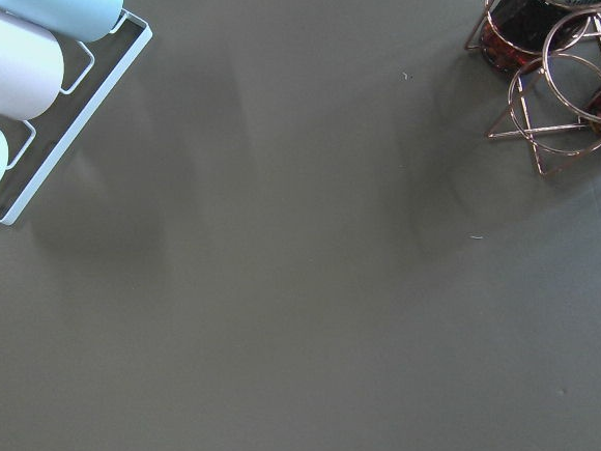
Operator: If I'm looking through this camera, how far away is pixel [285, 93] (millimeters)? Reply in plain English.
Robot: The depth at pixel [285, 93] is 451mm.
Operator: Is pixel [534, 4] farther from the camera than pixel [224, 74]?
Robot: no
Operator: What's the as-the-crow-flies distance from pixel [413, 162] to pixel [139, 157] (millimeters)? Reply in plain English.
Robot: The Euclidean distance from pixel [413, 162] to pixel [139, 157] measures 249mm.
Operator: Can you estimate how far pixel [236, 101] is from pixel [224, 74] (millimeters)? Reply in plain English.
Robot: The vector from pixel [224, 74] to pixel [236, 101] has a length of 30mm.
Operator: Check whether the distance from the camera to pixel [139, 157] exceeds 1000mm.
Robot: no
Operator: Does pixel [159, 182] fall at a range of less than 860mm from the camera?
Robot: yes
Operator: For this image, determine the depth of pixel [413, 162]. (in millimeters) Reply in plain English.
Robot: In this image, the depth of pixel [413, 162] is roughly 436mm.
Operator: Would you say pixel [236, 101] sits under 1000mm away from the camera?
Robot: yes
